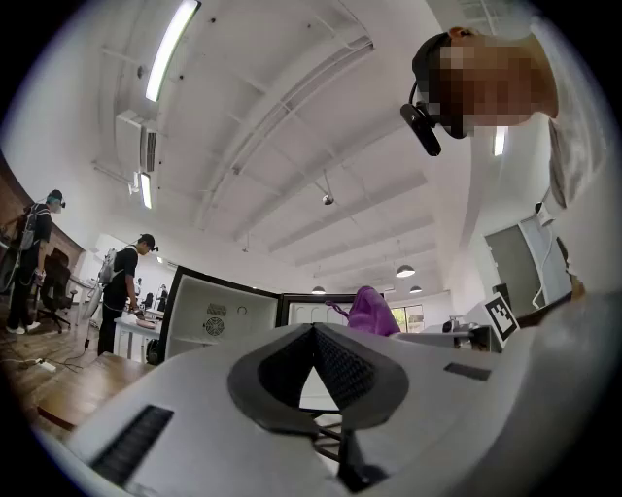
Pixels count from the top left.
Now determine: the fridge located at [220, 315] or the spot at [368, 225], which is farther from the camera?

The spot at [368, 225] is deeper.

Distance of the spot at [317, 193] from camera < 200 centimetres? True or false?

false

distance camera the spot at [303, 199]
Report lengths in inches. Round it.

It's 132 inches away.

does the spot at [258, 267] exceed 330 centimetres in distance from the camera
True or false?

true

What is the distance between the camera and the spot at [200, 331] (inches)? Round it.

20 inches from the camera.

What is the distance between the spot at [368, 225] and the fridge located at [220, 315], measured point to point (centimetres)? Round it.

400 centimetres

